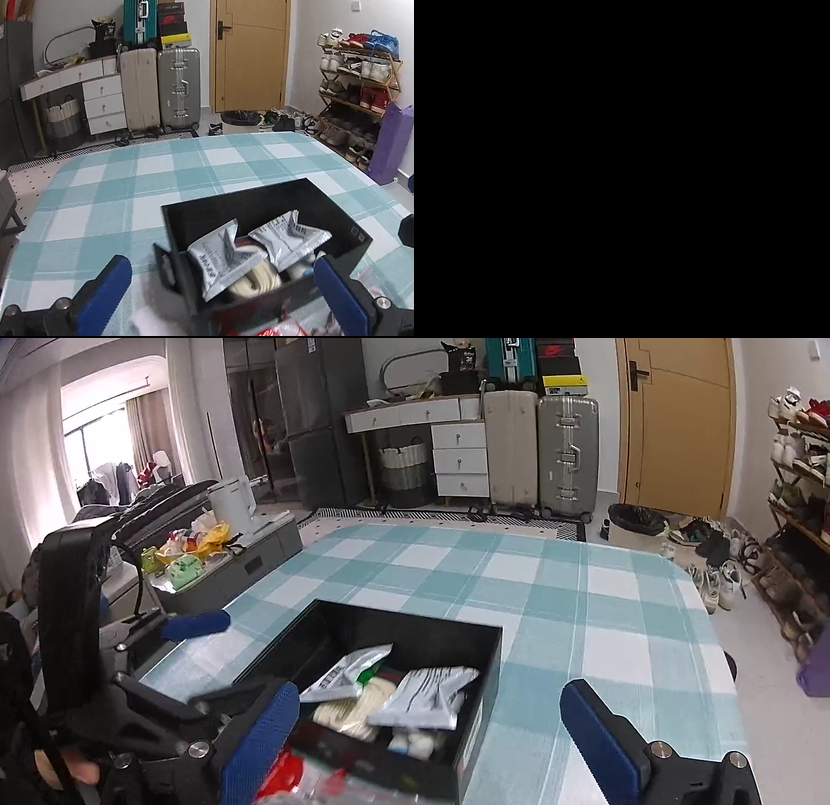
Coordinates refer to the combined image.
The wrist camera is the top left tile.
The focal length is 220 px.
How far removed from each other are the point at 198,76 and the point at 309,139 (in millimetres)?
1379

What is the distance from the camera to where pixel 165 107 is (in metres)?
1.79

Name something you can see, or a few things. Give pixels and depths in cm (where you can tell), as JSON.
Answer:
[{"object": "black box", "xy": [335, 211], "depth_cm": 20.0}, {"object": "bin", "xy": [239, 120]}, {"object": "shoe rack", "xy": [356, 92], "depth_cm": 127.1}]

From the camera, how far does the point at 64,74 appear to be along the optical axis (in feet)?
4.62

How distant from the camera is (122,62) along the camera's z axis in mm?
1519

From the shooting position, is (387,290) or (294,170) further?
(294,170)

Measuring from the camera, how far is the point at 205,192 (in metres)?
0.35

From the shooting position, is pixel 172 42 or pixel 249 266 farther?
pixel 172 42

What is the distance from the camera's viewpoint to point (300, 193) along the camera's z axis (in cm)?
25.0

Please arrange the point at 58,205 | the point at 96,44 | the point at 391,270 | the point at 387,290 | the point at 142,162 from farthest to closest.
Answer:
the point at 96,44 → the point at 142,162 → the point at 58,205 → the point at 391,270 → the point at 387,290

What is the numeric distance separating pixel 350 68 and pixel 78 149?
226.9cm

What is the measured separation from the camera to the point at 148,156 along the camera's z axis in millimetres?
482

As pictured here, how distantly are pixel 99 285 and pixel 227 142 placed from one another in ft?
1.60

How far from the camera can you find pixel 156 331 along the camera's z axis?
139mm

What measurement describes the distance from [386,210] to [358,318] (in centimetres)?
35.9

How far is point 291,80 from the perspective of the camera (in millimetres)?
2374

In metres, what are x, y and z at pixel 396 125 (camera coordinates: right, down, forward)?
(1.105, -0.301, 0.910)

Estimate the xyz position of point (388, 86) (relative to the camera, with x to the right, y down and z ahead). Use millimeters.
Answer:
(1129, -572, 963)
